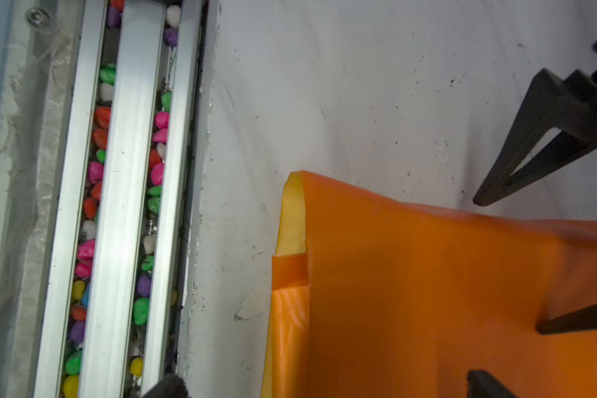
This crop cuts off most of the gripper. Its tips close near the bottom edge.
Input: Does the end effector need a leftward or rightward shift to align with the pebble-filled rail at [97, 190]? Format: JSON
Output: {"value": "left"}
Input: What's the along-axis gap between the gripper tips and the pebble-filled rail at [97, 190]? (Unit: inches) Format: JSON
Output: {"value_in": 3.7}
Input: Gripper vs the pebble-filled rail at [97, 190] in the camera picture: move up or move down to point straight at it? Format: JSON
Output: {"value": "up"}
